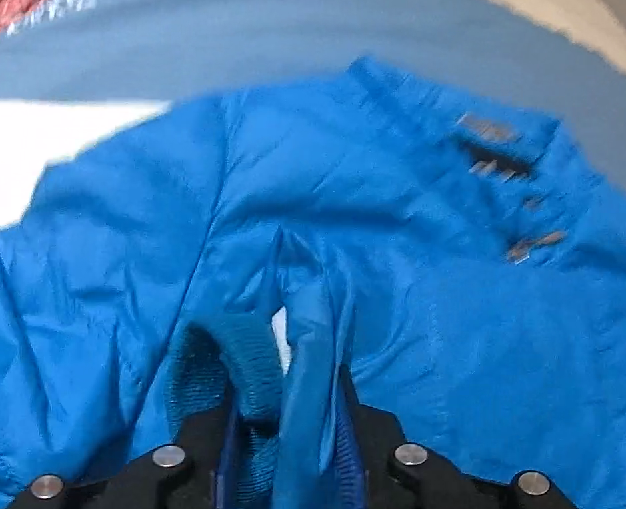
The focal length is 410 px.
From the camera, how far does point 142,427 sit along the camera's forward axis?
0.129 metres

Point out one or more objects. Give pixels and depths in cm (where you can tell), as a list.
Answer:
- dark label (487, 137): 24.1 cm
- blue band (289, 18)

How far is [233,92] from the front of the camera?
0.201 meters

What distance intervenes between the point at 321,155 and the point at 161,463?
0.155 meters

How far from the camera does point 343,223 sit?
0.188 metres

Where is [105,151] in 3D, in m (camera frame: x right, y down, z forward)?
(-0.096, -0.049, 0.168)

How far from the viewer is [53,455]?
102mm

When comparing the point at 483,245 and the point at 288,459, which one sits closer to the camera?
the point at 288,459

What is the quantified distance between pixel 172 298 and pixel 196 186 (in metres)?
0.052

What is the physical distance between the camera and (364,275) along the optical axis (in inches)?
6.98

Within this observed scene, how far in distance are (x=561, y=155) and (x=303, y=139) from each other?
194 mm

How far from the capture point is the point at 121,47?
9.06 inches

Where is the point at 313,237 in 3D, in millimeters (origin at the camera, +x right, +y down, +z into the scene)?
(0, -8, 181)

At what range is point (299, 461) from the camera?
0.093 m

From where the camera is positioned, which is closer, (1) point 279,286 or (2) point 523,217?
(1) point 279,286

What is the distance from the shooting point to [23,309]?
12.9cm

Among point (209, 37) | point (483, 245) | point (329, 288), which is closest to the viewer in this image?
point (329, 288)

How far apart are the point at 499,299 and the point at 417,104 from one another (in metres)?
0.117
